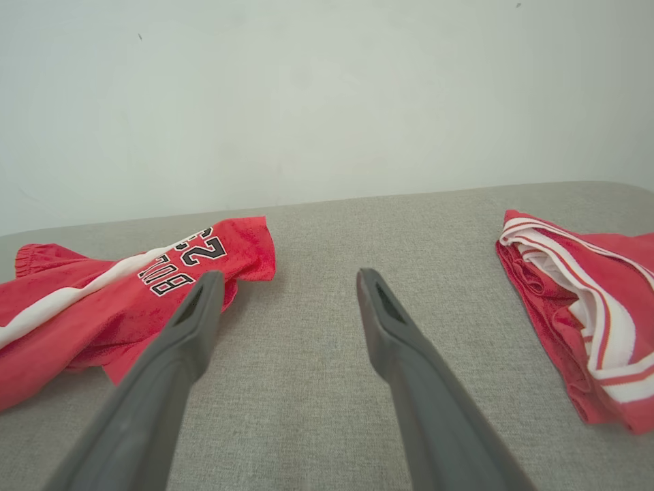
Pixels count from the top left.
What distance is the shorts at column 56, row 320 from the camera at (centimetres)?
The depth is 20.3 centimetres.
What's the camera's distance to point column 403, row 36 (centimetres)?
Looks like 53.0 centimetres.
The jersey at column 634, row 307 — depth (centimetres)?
Depth: 20.2 centimetres.
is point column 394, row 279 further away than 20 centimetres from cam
yep
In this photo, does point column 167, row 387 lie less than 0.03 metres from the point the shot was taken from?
nope
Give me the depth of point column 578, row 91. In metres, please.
0.558 metres.
